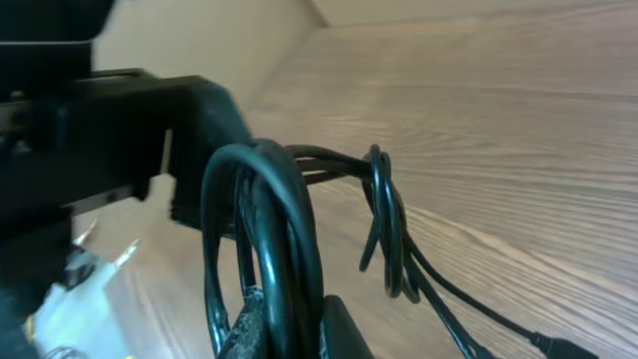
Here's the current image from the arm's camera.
(1) For this image, determine the depth of the surface at (61, 255).
[A] 112 millimetres
[B] 75 millimetres
[C] 50 millimetres
[D] 166 millimetres
Solution: D
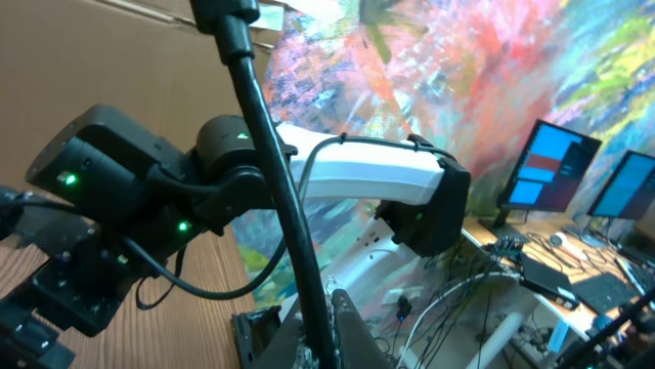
(2) For this image, determine the depth of the surface at (635, 144).
[A] 1914 millimetres
[B] 3068 millimetres
Solution: A
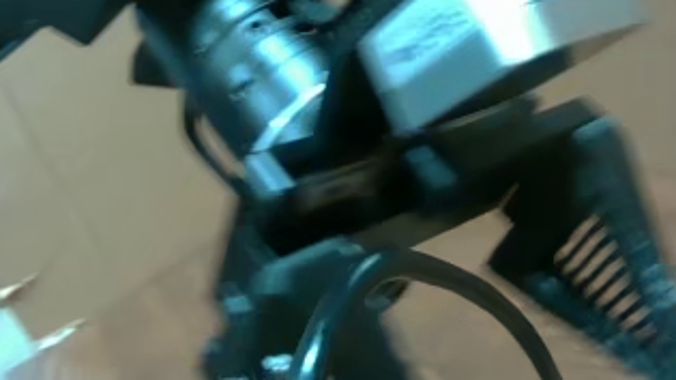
(3) For this image, determine the depth of the surface at (307, 91).
[A] 201 millimetres
[B] 137 millimetres
Solution: A
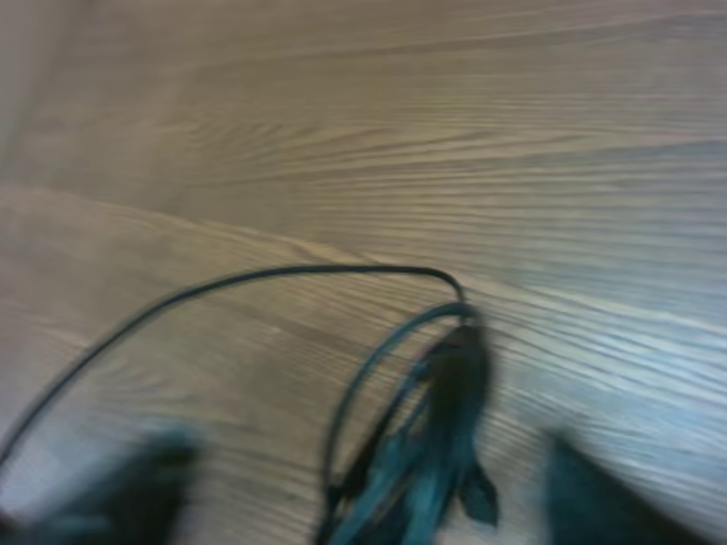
(4) For this image, determine the depth of the surface at (671, 55).
[A] 194 millimetres
[B] 341 millimetres
Solution: B
